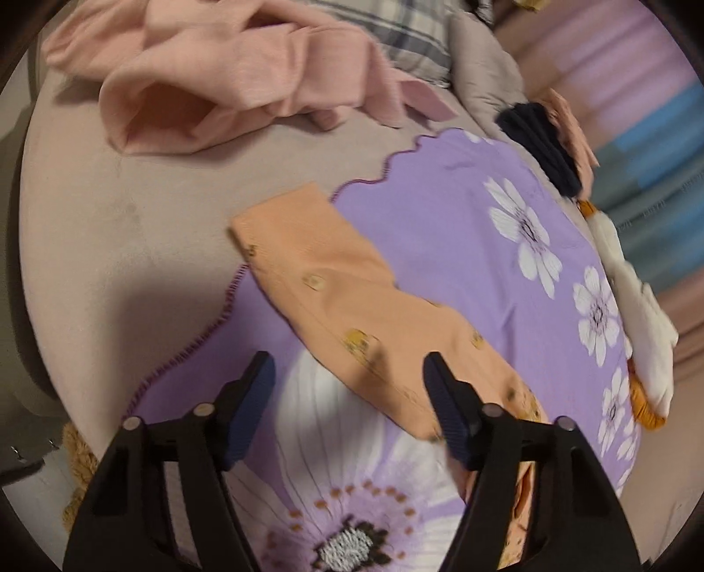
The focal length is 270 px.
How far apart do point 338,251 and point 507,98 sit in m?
0.75

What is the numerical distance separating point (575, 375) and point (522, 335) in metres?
0.23

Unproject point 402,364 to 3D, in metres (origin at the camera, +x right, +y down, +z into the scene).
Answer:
(0.029, 0.045, 0.153)

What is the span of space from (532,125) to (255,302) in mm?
681

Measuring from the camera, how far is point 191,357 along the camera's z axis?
10.8cm

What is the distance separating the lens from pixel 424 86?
261 mm

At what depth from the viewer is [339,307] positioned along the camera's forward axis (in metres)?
0.15

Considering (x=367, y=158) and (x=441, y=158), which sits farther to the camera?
(x=441, y=158)

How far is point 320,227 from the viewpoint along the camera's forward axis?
16.1 centimetres

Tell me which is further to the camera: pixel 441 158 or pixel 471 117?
pixel 471 117

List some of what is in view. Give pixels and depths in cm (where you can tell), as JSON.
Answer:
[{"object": "purple cloth", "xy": [440, 211], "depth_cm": 25.7}, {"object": "crumpled pink garment", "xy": [211, 74]}]

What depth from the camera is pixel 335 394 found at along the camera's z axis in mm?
136

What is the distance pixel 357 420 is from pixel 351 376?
2.6 centimetres

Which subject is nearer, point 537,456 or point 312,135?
point 537,456

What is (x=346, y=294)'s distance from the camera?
0.491 feet

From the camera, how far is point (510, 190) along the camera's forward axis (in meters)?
0.42

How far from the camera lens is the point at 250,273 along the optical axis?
0.14m

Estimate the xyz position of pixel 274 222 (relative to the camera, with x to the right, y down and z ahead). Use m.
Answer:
(-0.044, -0.037, 0.146)
